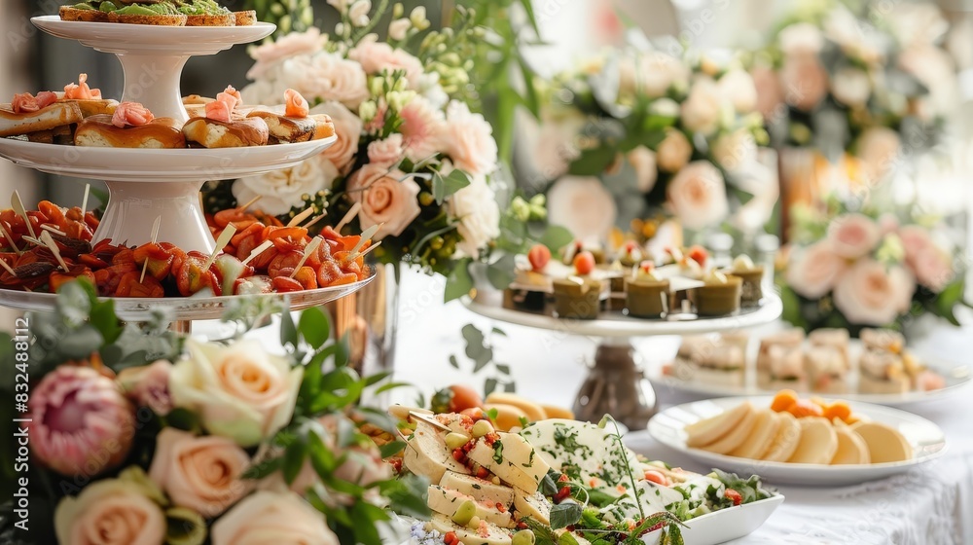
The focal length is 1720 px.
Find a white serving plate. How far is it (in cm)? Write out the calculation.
Position in the image: (800, 472)
Opposite edges: (648, 431), (943, 452)
Size in the image = √((943 − 648)² + (452 − 431)²) = 296 px
Real size ≈ 29.2 cm
Distance = focal length × real size ÷ size in the image = 1720 × 29.2 ÷ 296 = 169.7 cm
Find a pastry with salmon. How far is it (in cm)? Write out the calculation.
Position in the image: (129, 129)
Opposite edges: (78, 128), (181, 130)
Size in the image = √((181 − 78)² + (130 − 128)²) = 103 px
Real size ≈ 7.6 cm
Distance = focal length × real size ÷ size in the image = 1720 × 7.6 ÷ 103 = 126.9 cm
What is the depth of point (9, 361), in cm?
106.3
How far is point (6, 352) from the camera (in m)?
1.062
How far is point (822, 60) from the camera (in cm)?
246.9
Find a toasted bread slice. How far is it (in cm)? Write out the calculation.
Position in the image: (149, 19)
Opposite edges: (108, 18), (185, 20)
Size in the image = √((185 − 108)² + (20 − 18)²) = 77 px
Real size ≈ 5.8 cm
Distance = focal length × real size ÷ size in the image = 1720 × 5.8 ÷ 77 = 129.6 cm
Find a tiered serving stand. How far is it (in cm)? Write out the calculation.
Position in the image: (618, 351)
Opposite edges: (472, 310), (778, 316)
Size in the image = √((778 − 472)² + (316 − 310)²) = 306 px
Real size ≈ 32.5 cm
Distance = focal length × real size ÷ size in the image = 1720 × 32.5 ÷ 306 = 182.7 cm
